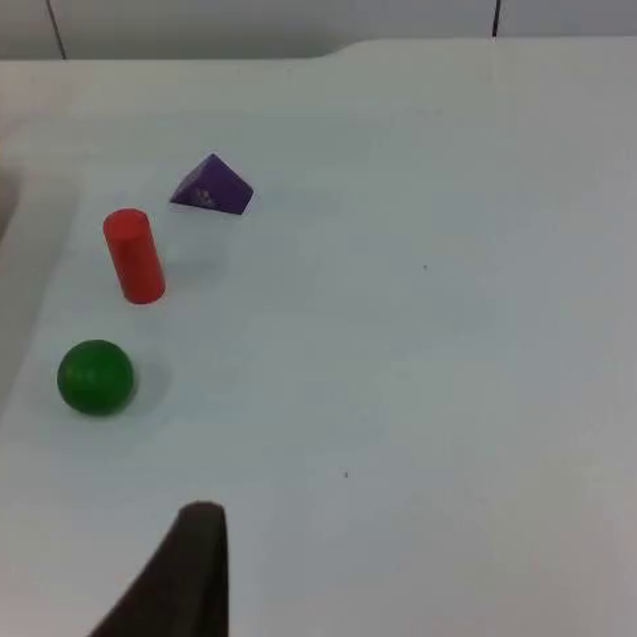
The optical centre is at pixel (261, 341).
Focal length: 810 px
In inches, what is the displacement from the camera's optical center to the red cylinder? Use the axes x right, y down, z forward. (-3.2, -2.6, 19.7)
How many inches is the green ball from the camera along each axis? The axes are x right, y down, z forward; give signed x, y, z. (-3.7, 0.7, 18.3)
